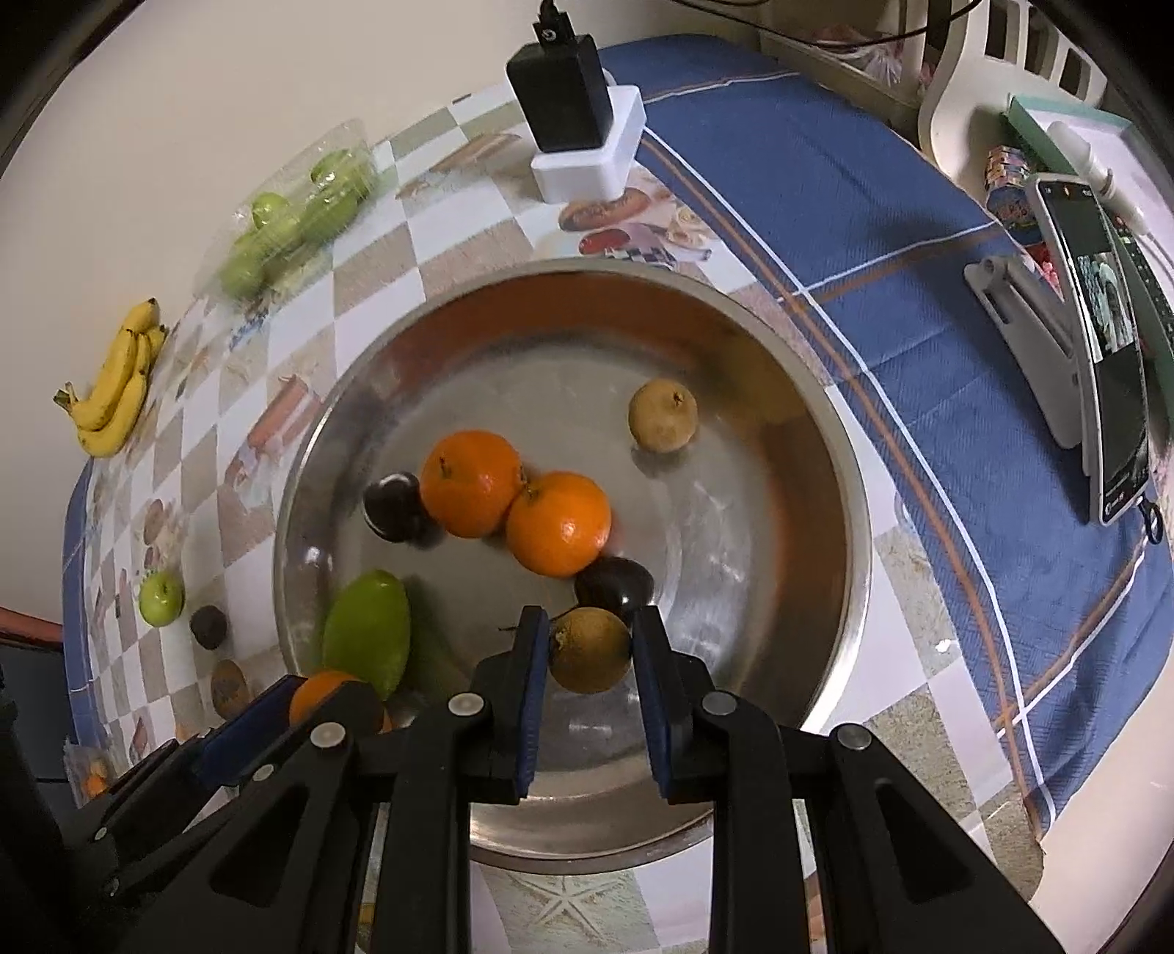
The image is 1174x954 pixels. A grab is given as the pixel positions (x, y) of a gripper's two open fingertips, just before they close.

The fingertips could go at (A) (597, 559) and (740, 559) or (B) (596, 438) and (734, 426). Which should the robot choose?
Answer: B

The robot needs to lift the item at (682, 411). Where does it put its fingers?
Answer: [[606, 436], [723, 418]]

